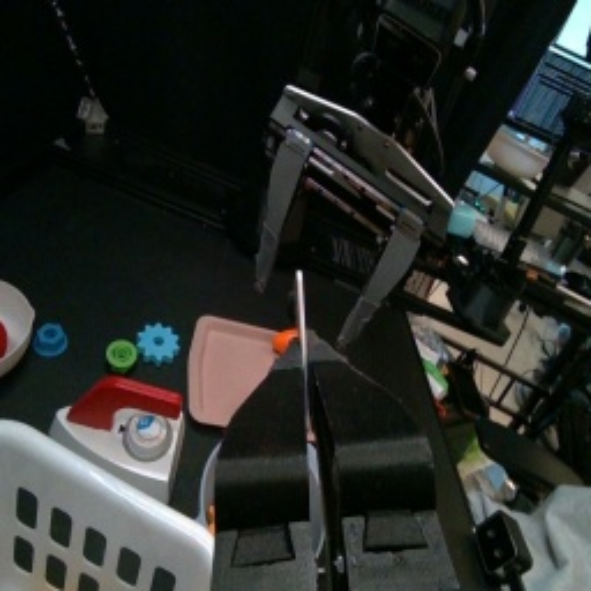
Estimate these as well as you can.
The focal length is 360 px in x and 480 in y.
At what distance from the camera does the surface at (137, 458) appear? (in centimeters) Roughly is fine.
About 35 cm from the camera.

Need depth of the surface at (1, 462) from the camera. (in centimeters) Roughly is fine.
About 24 cm.

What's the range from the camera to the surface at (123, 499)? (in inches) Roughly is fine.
9 in.

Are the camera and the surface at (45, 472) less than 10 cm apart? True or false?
False.

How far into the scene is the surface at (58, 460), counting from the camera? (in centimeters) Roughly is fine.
Roughly 24 cm from the viewpoint.

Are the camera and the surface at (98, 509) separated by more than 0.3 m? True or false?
False.

